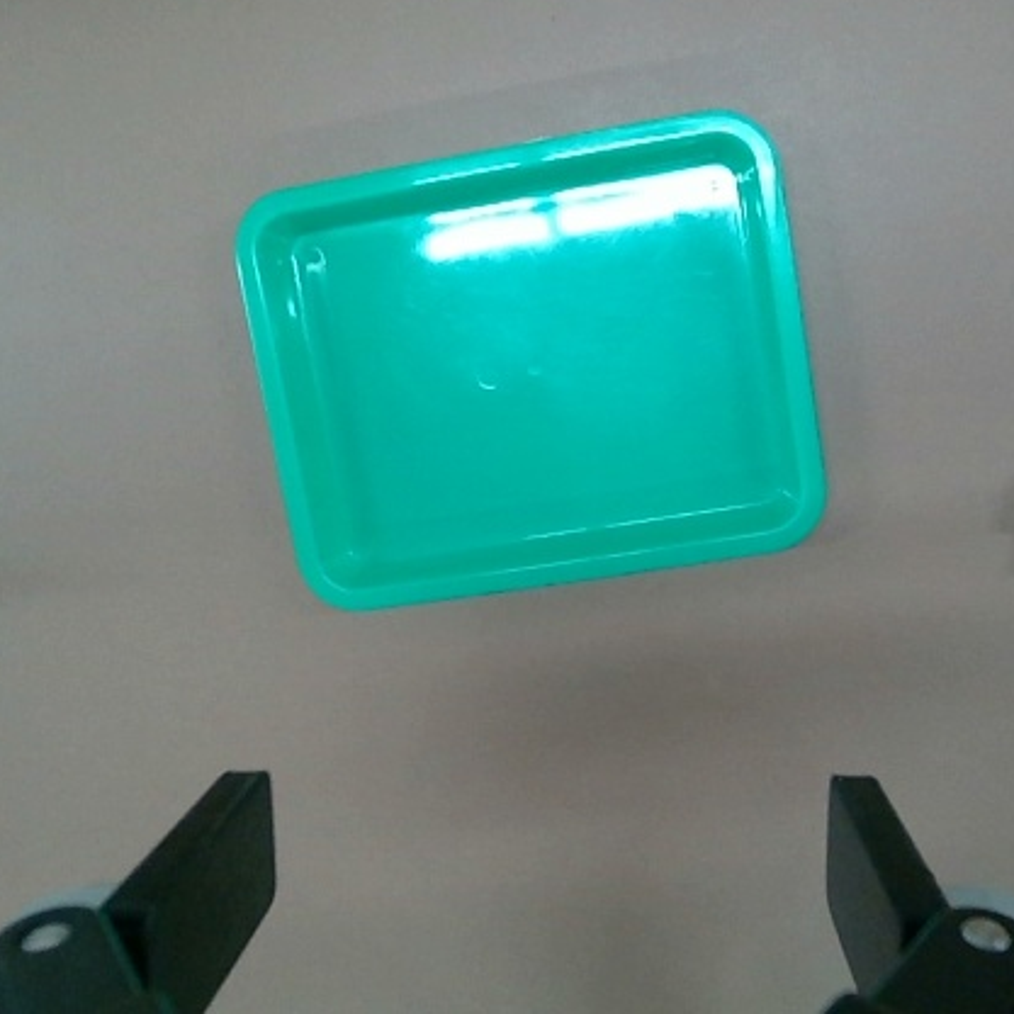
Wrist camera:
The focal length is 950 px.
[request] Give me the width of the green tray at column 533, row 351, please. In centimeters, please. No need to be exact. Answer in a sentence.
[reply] The width across the green tray at column 533, row 351 works out to 33 cm.
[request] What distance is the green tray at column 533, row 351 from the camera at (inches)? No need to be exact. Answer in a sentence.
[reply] The camera is separated from the green tray at column 533, row 351 by 23 in.
